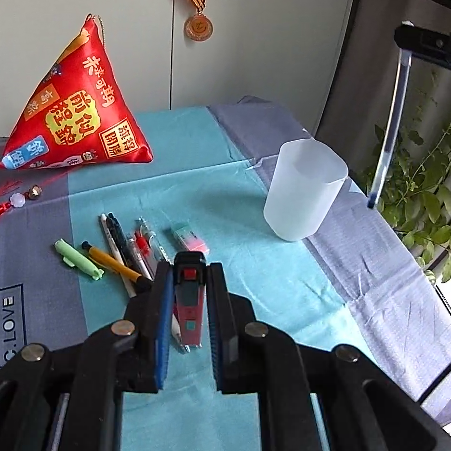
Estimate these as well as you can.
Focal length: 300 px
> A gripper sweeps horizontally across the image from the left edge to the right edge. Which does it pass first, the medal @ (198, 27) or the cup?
The medal
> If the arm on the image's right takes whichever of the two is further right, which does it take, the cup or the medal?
The cup
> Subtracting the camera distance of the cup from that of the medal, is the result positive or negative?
Positive
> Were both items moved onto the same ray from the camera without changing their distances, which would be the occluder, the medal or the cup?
The cup
